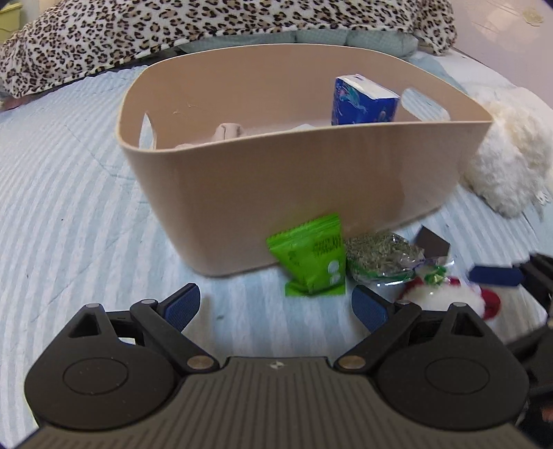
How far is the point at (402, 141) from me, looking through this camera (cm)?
12.3 centimetres
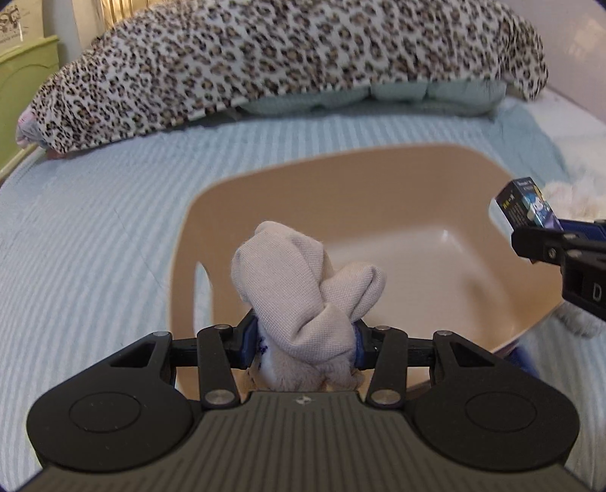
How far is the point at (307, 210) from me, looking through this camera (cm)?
28.0 centimetres
